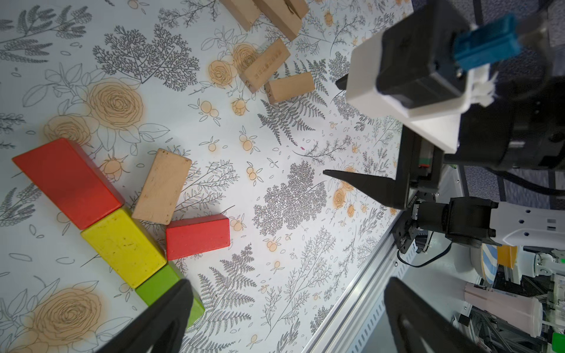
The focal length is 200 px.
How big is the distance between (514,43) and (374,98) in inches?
1.97

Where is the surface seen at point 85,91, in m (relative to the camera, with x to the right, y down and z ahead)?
(-0.171, -0.067, 0.169)

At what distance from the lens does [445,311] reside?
23.07 inches

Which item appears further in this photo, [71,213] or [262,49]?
[262,49]

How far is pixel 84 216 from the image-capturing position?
0.488ft

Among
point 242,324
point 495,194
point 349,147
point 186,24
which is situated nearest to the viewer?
point 186,24

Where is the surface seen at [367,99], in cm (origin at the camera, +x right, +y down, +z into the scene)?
(4.4, -3.8, 10.7)

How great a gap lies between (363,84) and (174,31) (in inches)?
8.18

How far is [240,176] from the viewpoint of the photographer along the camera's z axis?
9.67 inches

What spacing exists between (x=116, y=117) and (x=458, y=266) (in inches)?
35.90

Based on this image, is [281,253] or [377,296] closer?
[281,253]

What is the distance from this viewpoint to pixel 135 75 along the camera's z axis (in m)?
0.188

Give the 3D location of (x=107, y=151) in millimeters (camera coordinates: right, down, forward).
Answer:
(-159, -20, 177)

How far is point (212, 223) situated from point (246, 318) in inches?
5.34

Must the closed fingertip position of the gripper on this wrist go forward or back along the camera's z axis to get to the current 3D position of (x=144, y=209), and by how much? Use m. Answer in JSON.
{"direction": "forward", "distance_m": 0.073}

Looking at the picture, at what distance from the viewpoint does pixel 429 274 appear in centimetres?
52.8

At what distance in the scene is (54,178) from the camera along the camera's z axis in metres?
0.140

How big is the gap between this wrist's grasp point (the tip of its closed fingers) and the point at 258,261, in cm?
17.6

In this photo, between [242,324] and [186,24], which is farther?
[242,324]

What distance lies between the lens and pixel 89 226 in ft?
0.494

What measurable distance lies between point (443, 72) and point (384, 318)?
48.6 cm

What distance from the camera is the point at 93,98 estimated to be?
0.564ft

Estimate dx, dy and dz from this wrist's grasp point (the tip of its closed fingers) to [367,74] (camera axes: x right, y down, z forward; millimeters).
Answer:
(44, -101, 10)

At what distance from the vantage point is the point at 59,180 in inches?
5.57

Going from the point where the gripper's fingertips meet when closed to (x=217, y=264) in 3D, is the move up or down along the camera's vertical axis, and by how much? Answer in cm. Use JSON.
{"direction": "down", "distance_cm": 4.7}

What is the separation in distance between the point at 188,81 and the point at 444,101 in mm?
224

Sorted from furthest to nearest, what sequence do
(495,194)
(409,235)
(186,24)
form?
(495,194)
(409,235)
(186,24)
